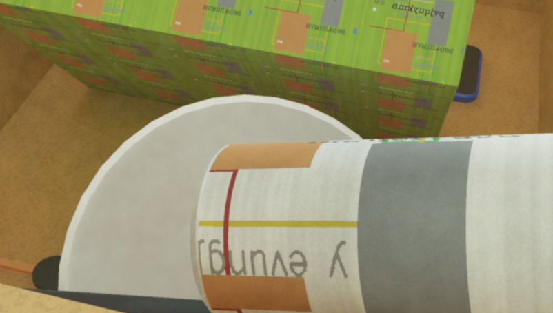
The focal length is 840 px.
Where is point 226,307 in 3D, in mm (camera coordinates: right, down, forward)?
(-17, 50, 282)

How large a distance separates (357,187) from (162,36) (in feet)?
0.689

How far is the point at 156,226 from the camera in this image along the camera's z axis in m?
0.408

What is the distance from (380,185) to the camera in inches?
10.26

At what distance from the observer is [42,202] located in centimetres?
55.5

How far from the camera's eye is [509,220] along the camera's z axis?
0.243 meters

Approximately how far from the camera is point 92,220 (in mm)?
372

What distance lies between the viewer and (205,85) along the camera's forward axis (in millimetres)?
542

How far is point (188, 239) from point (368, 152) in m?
0.164

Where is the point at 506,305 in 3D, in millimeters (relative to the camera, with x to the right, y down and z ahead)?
(68, 44, 248)

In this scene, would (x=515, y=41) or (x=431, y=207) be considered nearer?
(x=431, y=207)

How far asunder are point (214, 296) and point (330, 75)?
0.192m

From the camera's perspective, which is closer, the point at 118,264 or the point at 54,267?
the point at 118,264

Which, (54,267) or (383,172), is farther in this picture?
(54,267)

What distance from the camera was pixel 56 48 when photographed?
0.531m

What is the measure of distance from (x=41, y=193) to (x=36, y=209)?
0.015 m

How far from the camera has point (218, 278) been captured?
0.276m
